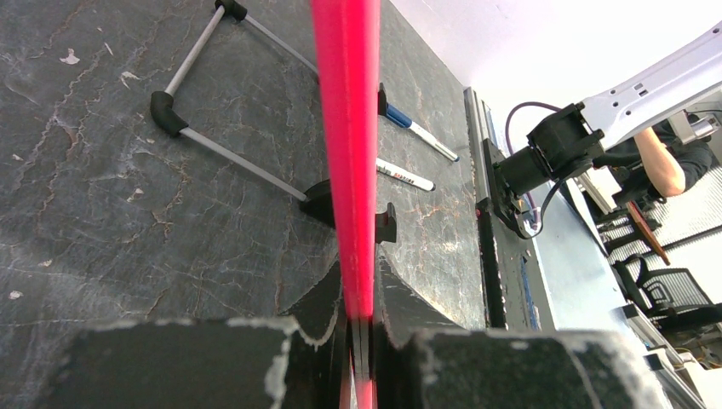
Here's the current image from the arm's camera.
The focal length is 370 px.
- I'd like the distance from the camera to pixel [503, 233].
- 19.1 inches
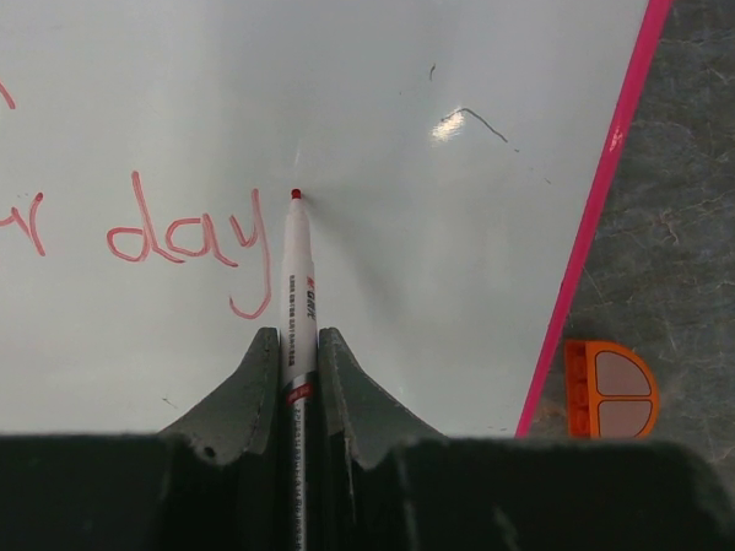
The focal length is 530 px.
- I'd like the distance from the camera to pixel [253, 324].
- 8.8 inches
